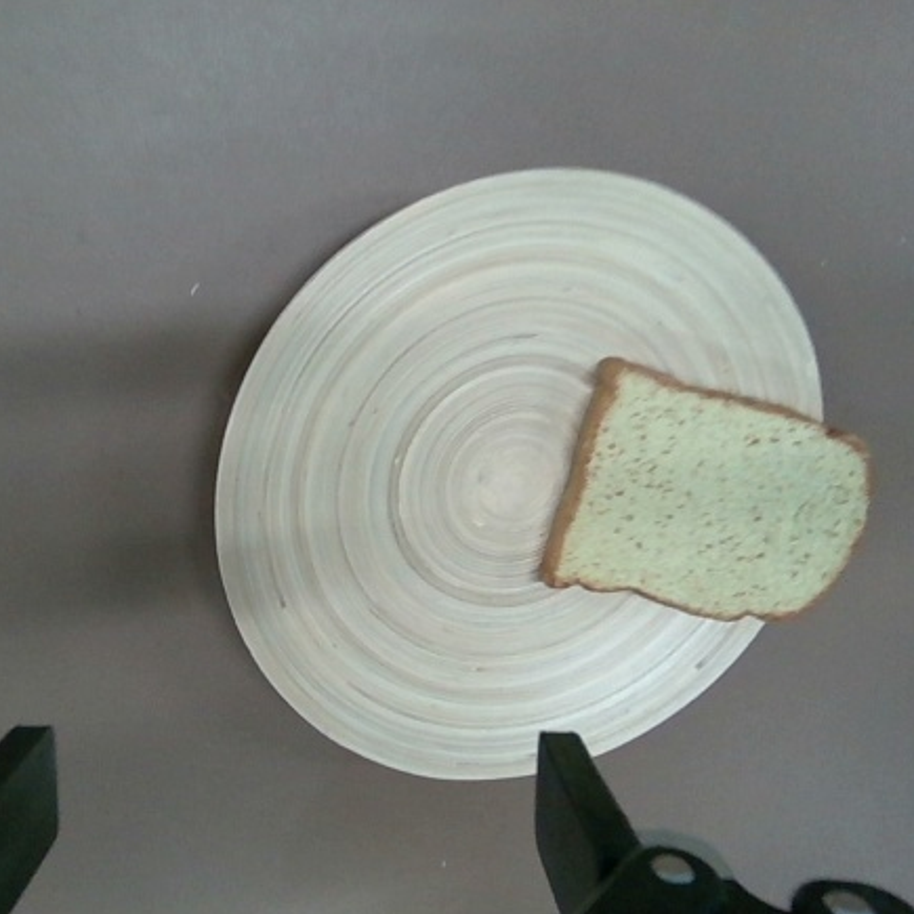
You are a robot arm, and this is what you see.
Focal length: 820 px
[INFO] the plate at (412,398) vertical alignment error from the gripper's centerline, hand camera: 63 mm up
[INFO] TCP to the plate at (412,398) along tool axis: 218 mm
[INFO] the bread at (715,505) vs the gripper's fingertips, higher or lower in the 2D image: higher
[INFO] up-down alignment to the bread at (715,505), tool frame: 11 mm up
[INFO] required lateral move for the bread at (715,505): right
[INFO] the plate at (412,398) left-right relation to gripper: right
